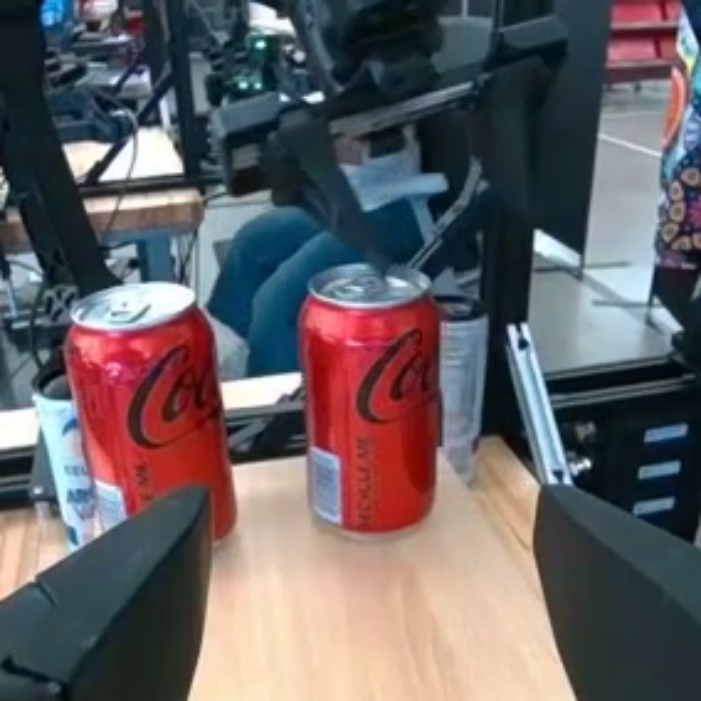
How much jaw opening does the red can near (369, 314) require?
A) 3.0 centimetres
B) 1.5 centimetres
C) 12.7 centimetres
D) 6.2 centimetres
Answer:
D) 6.2 centimetres
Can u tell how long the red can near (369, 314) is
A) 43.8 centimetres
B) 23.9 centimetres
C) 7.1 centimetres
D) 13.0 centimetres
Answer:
D) 13.0 centimetres
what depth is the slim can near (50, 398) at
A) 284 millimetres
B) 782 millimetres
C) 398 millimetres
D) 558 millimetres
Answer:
D) 558 millimetres
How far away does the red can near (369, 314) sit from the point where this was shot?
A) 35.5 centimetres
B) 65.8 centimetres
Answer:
A) 35.5 centimetres
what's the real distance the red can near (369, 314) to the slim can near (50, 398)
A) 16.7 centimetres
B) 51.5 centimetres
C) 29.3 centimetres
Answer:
C) 29.3 centimetres
